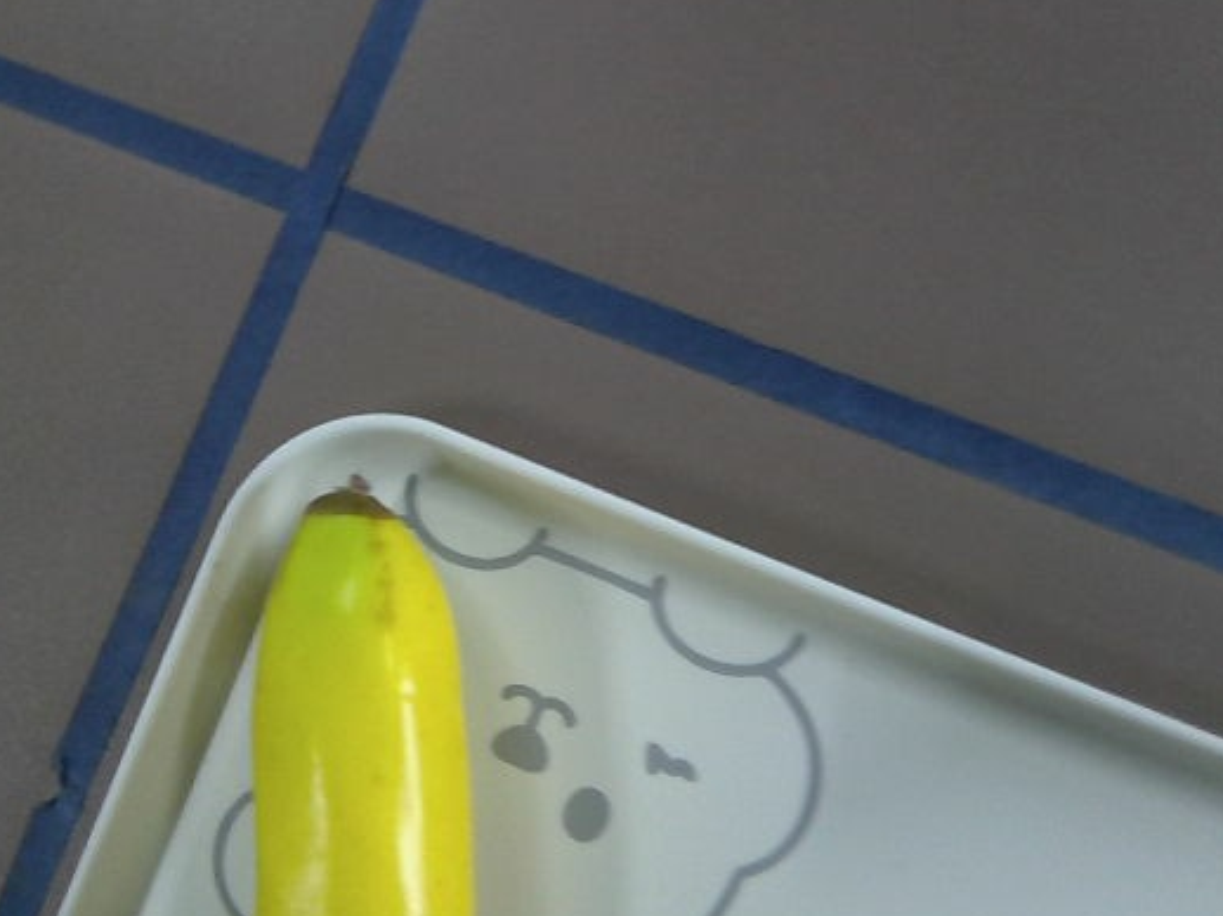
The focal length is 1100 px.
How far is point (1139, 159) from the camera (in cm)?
21.0
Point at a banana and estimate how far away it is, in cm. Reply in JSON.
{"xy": [362, 751], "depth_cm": 18.7}
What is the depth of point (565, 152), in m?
0.228
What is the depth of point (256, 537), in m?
0.225
